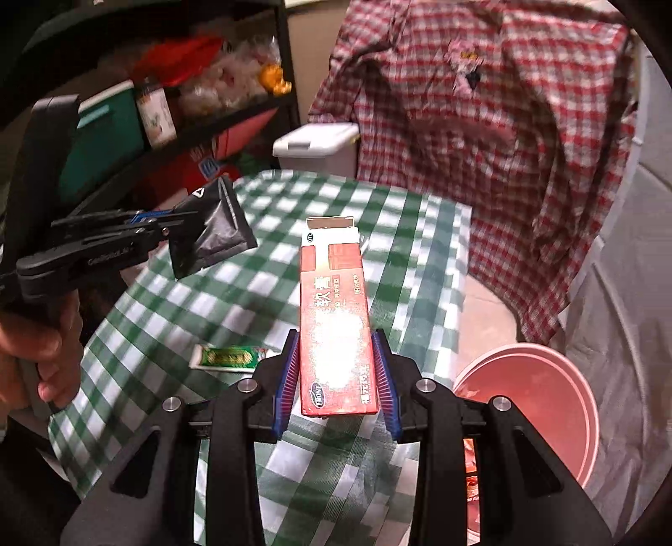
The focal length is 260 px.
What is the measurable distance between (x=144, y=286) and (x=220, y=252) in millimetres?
265

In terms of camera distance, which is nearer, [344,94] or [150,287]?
[150,287]

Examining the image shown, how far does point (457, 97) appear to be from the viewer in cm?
45.8

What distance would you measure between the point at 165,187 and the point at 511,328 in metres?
0.934

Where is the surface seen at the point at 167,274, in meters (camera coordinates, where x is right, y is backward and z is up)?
(-0.262, -0.342, 0.002)

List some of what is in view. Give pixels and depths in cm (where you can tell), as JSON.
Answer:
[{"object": "red carton", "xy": [333, 318], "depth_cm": 12.2}, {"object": "pink bin", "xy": [546, 403]}]

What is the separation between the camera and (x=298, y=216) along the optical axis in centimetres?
40.8

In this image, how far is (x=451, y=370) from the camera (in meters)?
0.219

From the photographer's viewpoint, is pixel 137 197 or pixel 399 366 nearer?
pixel 399 366

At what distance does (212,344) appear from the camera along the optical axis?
257 millimetres

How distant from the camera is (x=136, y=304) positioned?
30.1 centimetres

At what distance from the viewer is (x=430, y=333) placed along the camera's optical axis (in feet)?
0.804

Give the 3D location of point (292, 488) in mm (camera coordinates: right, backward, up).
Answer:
(-35, -154, -173)

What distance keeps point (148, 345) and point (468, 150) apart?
730 mm

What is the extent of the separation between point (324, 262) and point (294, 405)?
5.66 inches

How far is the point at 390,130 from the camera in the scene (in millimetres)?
679

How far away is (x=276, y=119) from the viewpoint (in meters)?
0.746

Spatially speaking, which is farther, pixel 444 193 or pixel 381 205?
pixel 444 193
